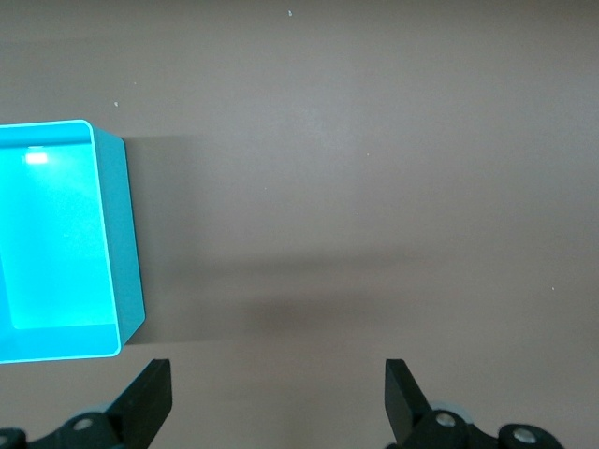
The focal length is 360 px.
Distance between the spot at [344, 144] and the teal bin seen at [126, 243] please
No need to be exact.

About 360 millimetres

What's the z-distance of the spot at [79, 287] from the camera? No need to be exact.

About 588 millimetres

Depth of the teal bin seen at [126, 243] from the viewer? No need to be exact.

About 537 millimetres

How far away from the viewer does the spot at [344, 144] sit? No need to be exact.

About 555 millimetres

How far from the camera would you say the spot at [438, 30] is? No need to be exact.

About 532 millimetres

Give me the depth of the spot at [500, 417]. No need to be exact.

About 617 millimetres

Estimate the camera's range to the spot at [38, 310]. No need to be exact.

About 593 millimetres

